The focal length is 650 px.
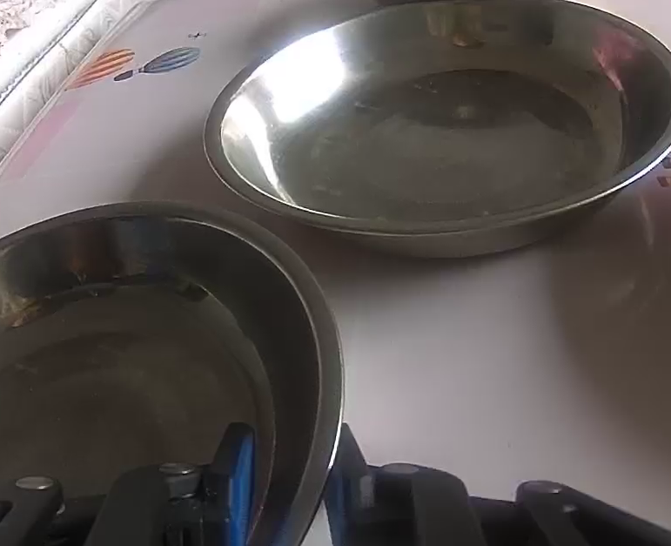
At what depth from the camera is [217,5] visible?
1.716 ft

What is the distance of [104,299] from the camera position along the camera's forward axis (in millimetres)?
209

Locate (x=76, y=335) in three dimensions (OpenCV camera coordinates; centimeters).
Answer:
(-8.7, 2.1, 20.7)

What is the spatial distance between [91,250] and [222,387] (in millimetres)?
70

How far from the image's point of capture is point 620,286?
207mm

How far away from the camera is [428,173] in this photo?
0.268m

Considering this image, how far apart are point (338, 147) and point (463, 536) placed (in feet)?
0.764

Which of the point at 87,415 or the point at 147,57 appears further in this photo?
the point at 147,57

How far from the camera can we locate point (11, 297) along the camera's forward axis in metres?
0.209

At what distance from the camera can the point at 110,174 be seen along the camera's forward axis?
1.101ft

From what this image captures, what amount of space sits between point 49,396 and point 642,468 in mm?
183

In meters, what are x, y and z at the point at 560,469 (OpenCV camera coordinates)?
(0.062, 0.053, 0.166)

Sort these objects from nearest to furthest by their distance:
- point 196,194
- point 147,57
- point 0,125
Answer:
point 196,194, point 147,57, point 0,125

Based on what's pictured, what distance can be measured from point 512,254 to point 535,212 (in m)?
0.042

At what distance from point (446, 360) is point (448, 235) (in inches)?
1.53

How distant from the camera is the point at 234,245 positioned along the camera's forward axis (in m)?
0.187

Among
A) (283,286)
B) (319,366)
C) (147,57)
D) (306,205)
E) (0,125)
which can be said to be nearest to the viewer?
(319,366)

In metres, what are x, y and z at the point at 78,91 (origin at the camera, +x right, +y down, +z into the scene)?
(-0.188, -0.137, 0.445)

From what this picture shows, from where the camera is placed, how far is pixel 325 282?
239mm

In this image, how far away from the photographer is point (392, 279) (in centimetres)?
23.3

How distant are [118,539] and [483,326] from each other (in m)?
0.155

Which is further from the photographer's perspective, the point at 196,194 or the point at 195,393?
the point at 196,194

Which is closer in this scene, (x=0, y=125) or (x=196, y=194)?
(x=196, y=194)
